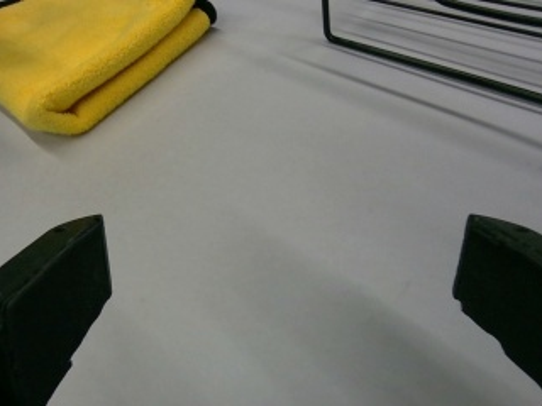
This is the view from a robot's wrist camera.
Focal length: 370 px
> Distance of point column 87, row 347 from the lens? [centimeters]
approximately 14.5 centimetres
> Distance of point column 471, row 384 from the lens? [centimeters]
approximately 12.1 centimetres
> Distance of point column 70, row 298 from the lens? [centimeters]
approximately 7.1 centimetres
> Distance of point column 390, row 24 from the lens? [centimeters]
approximately 24.4 centimetres
> Distance of point column 398, row 141 from the lens? [centimeters]
approximately 18.5 centimetres
